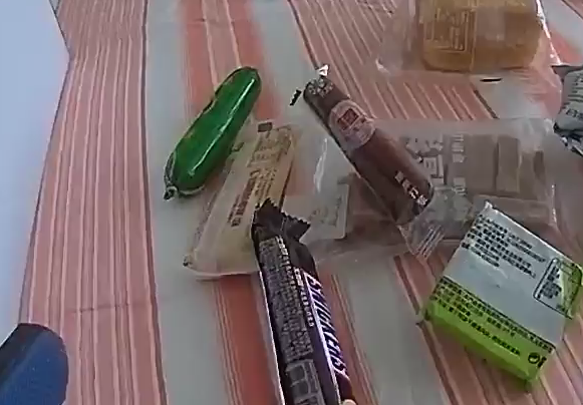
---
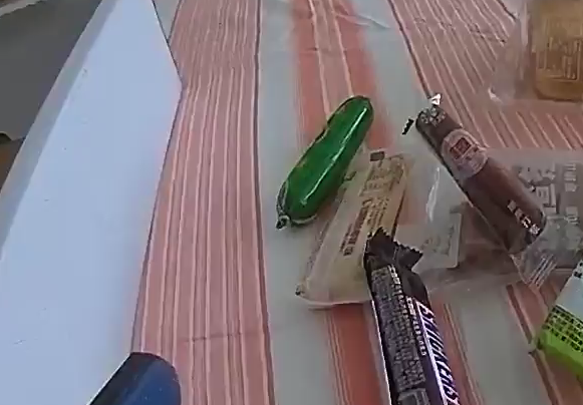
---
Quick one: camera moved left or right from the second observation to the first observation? right
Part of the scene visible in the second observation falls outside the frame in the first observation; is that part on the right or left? left
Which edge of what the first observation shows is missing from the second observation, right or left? right
